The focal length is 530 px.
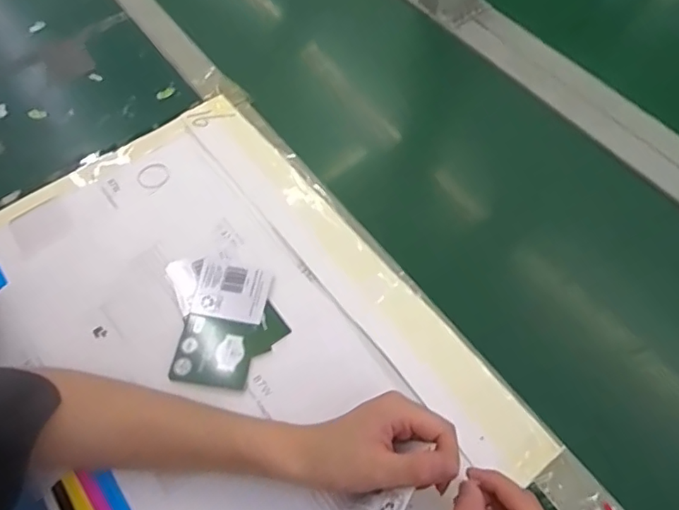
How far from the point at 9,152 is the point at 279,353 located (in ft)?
1.39

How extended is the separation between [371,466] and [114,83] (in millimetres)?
582

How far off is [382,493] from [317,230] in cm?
26.6

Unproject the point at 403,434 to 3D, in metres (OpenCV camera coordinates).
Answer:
(0.047, 0.134, 0.393)

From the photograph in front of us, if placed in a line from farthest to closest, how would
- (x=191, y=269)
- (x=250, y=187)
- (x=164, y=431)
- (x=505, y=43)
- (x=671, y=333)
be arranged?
(x=505, y=43) > (x=671, y=333) > (x=250, y=187) > (x=191, y=269) > (x=164, y=431)

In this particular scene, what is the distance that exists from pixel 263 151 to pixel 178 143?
105mm

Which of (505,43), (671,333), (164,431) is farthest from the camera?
(505,43)

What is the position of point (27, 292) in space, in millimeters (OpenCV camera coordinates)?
(-316, 38, 533)

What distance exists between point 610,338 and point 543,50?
1.263ft

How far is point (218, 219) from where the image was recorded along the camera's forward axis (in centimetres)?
56.8

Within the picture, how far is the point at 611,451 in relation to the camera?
0.60m

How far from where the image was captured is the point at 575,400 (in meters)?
0.67

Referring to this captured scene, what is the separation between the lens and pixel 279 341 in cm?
49.5

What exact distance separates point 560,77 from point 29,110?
0.67m

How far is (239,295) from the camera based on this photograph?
514 mm

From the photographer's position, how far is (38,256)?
550 mm

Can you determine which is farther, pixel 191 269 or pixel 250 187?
pixel 250 187

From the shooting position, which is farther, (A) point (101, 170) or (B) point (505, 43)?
(B) point (505, 43)

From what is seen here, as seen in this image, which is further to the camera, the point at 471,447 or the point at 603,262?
the point at 603,262

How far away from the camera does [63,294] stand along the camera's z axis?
1.743 ft

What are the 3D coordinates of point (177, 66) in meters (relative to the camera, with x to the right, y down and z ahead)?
(-0.220, -0.256, 0.719)

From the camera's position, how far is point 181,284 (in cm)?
52.2

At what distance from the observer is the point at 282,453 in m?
0.40
